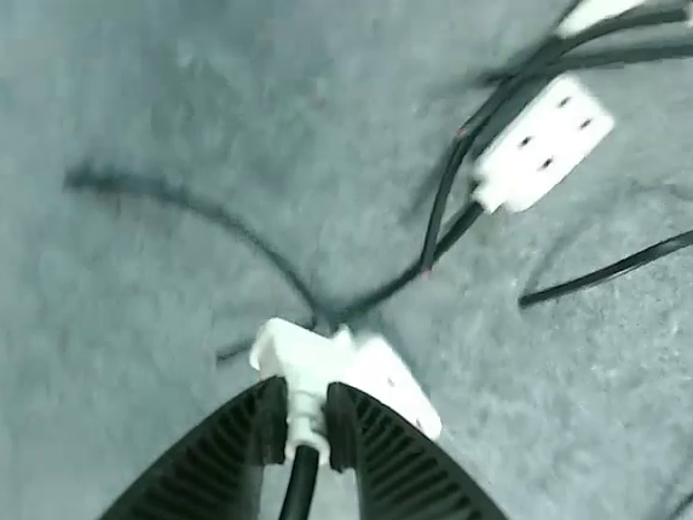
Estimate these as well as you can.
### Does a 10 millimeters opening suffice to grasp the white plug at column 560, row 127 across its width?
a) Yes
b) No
b

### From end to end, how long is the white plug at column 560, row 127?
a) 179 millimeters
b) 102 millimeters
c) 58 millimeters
c

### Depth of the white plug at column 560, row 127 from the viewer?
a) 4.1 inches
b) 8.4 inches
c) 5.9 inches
b

